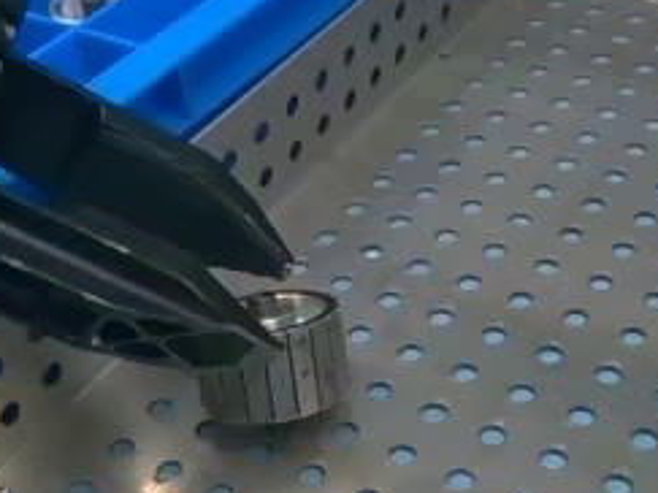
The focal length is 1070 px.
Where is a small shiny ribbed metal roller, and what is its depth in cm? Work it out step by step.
Location: (293, 386)
Opposite edges: (274, 291), (274, 423)
Size in the image = 423 - 291 = 132 px
Physical size ~ 3.1 cm
Depth = focal length * physical size / size in the image = 1070 * 3.1 / 132 = 25.1 cm
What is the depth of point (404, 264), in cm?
30.6
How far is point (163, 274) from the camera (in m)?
0.226
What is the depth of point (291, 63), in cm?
31.4
